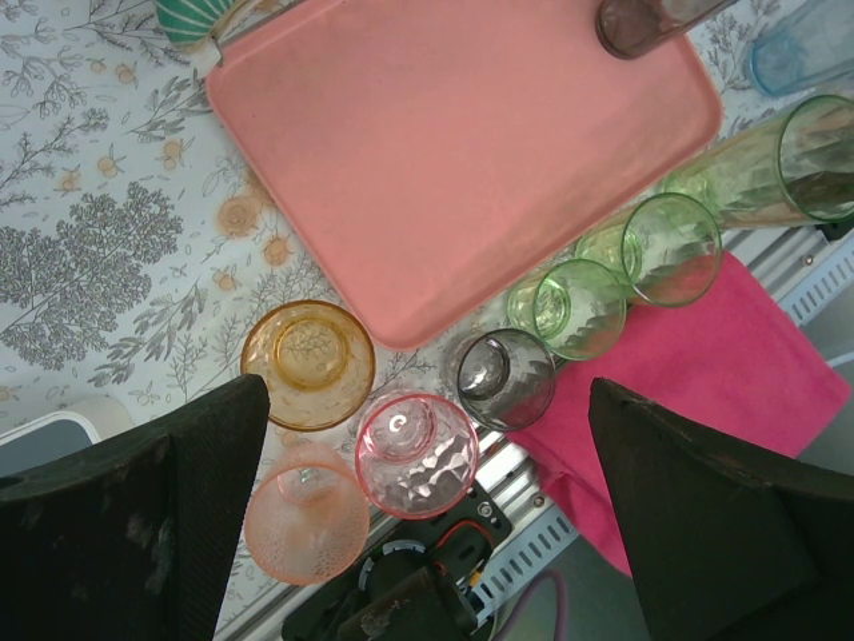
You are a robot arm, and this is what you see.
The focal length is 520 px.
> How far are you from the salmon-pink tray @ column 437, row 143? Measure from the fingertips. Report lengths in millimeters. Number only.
323
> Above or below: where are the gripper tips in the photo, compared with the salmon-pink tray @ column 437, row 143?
below
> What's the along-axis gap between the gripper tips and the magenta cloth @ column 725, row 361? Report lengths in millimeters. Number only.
181
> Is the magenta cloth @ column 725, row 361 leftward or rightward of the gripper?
right
